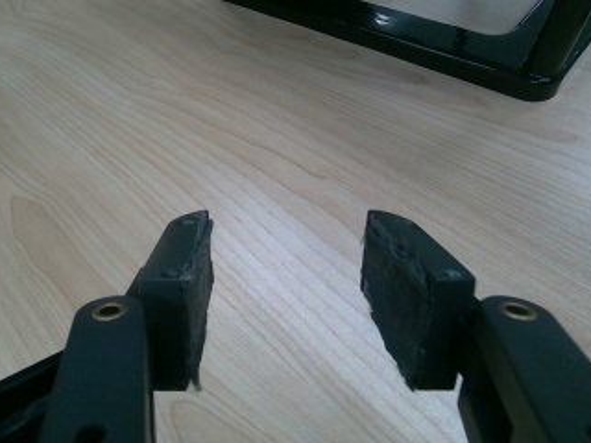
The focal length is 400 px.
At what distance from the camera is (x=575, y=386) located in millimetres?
57

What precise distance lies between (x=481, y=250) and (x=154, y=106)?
8.60 inches

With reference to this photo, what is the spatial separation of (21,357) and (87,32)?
28.3 centimetres

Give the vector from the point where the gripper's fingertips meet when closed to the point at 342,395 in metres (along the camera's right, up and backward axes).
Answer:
(0.021, -0.061, -0.048)

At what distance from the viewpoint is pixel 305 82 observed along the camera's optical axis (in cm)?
26.4

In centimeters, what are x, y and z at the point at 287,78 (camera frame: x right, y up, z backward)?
(-0.6, 9.6, -26.9)

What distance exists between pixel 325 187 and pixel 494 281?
89 mm

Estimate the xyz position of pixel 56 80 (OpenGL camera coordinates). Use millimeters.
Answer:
(-191, 113, -301)

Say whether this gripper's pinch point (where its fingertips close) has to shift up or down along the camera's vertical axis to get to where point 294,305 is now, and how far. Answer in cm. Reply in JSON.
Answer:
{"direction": "down", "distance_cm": 3.0}

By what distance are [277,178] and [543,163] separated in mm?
133

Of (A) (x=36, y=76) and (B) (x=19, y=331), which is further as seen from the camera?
(A) (x=36, y=76)

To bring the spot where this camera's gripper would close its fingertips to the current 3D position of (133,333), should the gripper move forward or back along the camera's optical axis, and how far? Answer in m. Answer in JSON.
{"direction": "back", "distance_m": 0.050}

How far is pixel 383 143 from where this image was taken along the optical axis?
0.229 m

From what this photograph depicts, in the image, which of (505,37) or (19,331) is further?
(505,37)

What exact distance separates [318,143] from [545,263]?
12.4cm

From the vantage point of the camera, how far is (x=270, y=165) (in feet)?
0.751

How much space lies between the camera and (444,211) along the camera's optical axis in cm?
20.1

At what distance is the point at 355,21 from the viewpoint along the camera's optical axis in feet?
0.906

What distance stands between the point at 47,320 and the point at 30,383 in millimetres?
156

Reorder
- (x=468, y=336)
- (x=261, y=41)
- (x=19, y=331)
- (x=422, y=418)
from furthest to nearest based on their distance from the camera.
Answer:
1. (x=261, y=41)
2. (x=19, y=331)
3. (x=422, y=418)
4. (x=468, y=336)

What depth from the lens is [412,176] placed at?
0.214 m

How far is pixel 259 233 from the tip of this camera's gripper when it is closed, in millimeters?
94

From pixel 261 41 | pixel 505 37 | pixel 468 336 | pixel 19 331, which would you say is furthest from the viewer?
pixel 261 41

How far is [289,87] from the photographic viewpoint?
26.3cm

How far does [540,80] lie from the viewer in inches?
8.89

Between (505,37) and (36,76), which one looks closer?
(505,37)

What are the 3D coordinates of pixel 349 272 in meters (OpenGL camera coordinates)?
(0.025, -0.023, -0.189)
